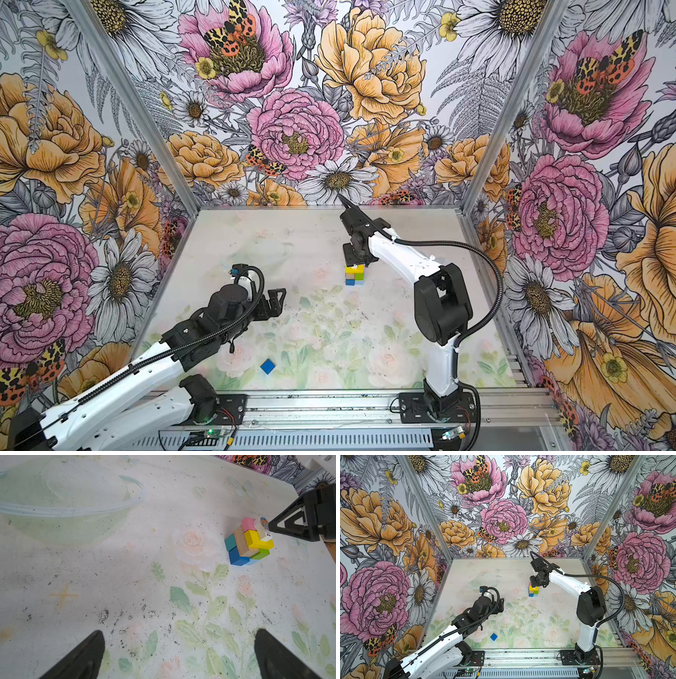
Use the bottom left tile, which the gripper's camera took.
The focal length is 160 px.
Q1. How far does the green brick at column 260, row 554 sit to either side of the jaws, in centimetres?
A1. Right 17.4 centimeters

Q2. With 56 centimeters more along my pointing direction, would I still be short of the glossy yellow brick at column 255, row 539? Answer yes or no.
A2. No

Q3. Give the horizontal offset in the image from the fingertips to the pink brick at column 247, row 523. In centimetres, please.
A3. Right 14.4 centimeters

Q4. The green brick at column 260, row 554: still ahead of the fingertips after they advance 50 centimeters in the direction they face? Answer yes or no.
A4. No

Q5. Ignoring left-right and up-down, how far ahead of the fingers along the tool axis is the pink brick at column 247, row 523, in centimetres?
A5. Approx. 25.1 centimeters

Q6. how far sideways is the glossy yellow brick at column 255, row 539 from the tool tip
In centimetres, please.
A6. Right 15.5 centimeters

